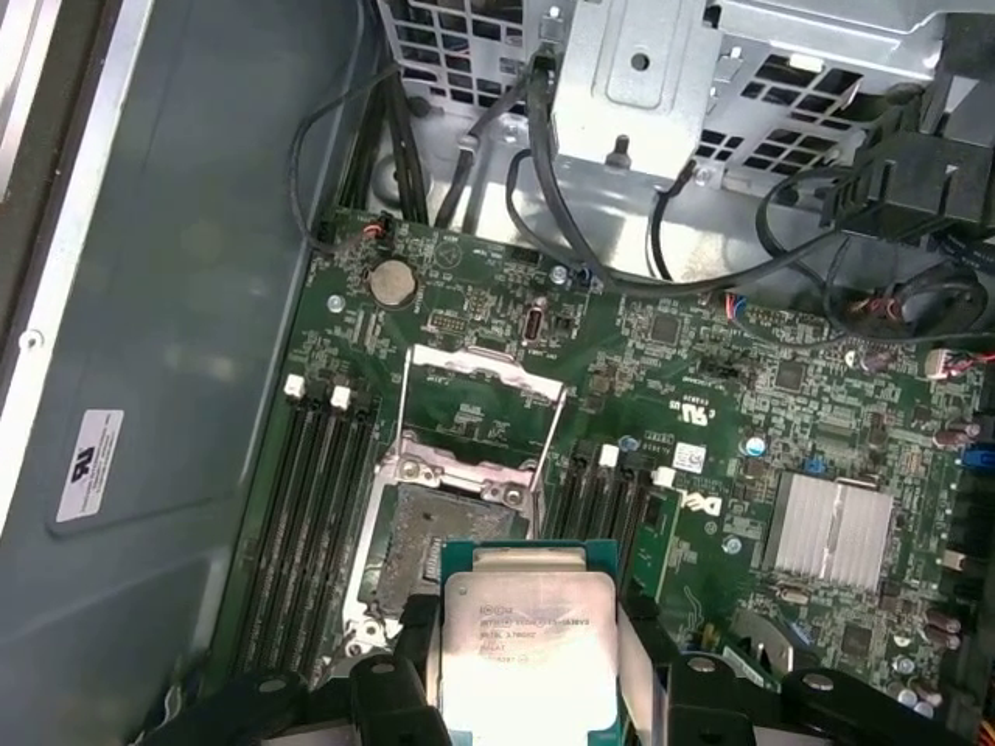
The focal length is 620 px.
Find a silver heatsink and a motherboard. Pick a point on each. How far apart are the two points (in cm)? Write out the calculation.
Silver heatsink: at (830, 527), depth ≈ 25.6 cm
Motherboard: at (471, 392), depth ≈ 27.4 cm
Gap across the image ≈ 16.1 cm
Depth gap = 27.4 - 25.6 = 1.8 cm
Straight-line distance = √(gap across the image² + depth gap²) = √(16.1² + 1.8²) = 16.2 cm
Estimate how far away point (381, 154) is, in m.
0.298
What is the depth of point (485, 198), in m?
0.295
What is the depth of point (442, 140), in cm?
30.1
